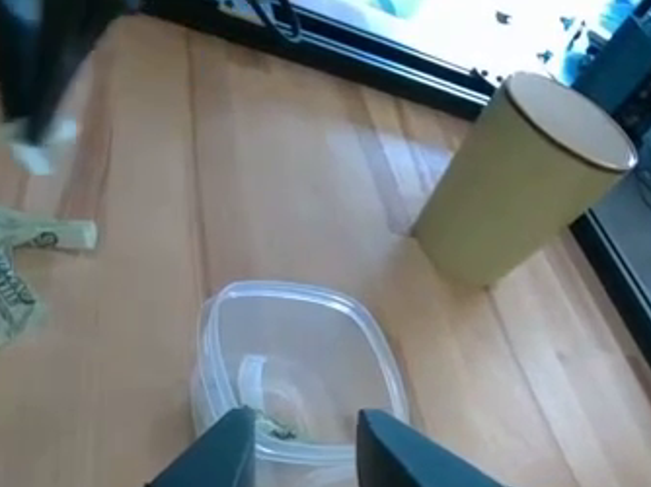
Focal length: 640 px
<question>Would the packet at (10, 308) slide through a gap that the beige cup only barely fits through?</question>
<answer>yes</answer>
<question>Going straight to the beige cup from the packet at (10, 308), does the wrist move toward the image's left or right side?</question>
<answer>right</answer>
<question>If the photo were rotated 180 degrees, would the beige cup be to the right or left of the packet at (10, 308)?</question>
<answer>left</answer>
